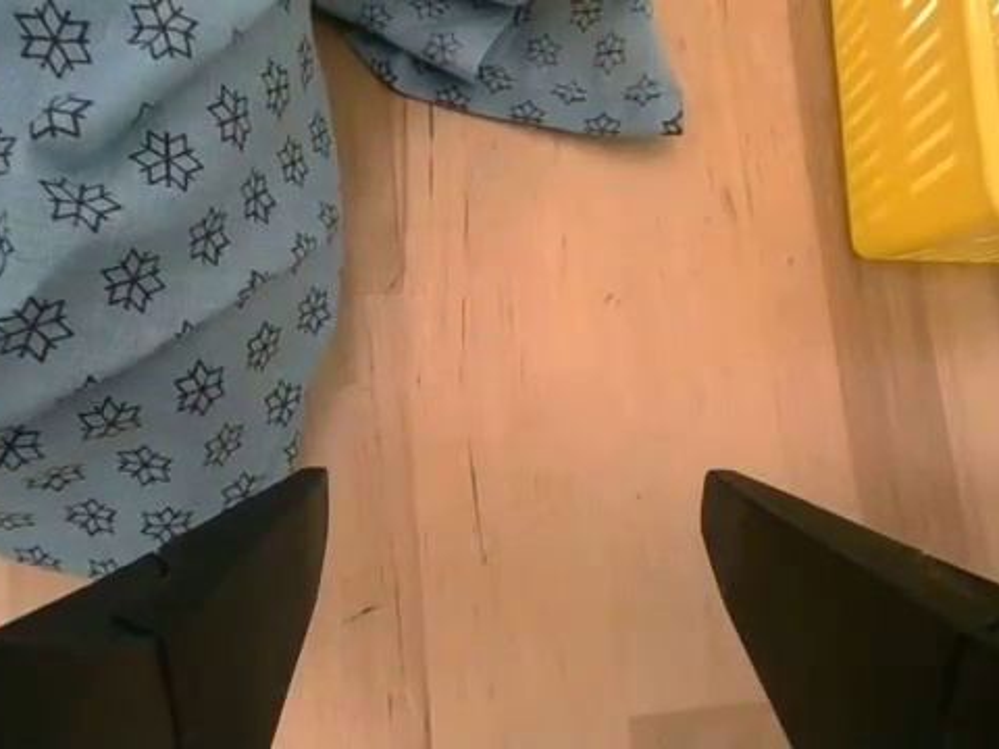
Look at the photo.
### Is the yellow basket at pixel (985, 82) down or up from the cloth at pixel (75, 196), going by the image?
up

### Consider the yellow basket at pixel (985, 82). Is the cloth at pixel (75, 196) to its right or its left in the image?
left

